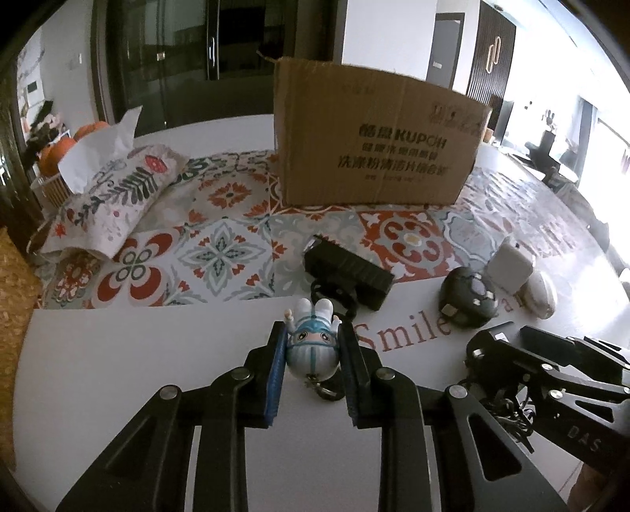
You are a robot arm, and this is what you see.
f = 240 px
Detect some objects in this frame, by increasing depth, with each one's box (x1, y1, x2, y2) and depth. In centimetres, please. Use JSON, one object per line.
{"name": "black round device", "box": [439, 267, 498, 328], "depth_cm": 15.3}
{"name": "white plastic cube", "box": [485, 236, 536, 295], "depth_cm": 17.4}
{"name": "brown cardboard box", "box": [274, 58, 490, 205], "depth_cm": 19.2}

